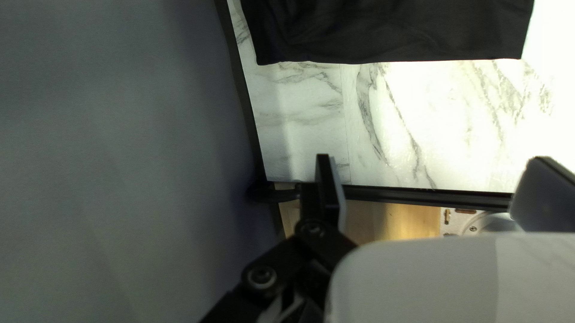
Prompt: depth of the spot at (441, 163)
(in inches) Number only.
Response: 18.3

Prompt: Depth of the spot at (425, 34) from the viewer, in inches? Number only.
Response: 15.5

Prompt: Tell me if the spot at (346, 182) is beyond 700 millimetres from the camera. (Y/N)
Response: N

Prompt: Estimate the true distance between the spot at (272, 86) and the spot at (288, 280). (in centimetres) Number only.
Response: 44.5

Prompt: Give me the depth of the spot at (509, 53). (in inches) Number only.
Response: 14.6

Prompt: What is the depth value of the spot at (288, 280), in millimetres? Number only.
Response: 93

